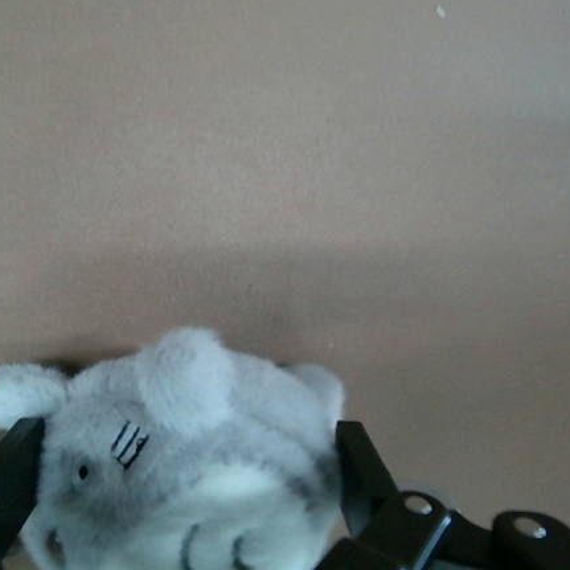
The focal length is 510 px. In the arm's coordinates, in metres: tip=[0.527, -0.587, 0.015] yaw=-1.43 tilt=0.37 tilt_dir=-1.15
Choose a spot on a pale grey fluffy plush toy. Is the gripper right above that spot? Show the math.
Pale grey fluffy plush toy: at (189, 458)
Where the gripper would land: (190, 452)
Gap right in the image ≈ -0.011 m
Gap up in the image ≈ 0.013 m
Image right, in the arm's axes = (cos(yaw), sin(yaw)) = (cos(-1.43), sin(-1.43)) = (0.140, -0.990)
Image up, in the arm's axes = (-sin(yaw), cos(yaw)) = (0.990, 0.140)
Move = gap right × image right + gap up × image up = -0.011 × (0.140, -0.990) + 0.013 × (0.990, 0.140) = (0.011, 0.013) m
Goal = tip + move = (0.527, -0.587) + (0.011, 0.013) = (0.538, -0.574) m
Length of the move = √(0.011² + 0.013²) = 0.017 m
Lined up (within 0.02 m)? 0.017 < 0.02, so yes
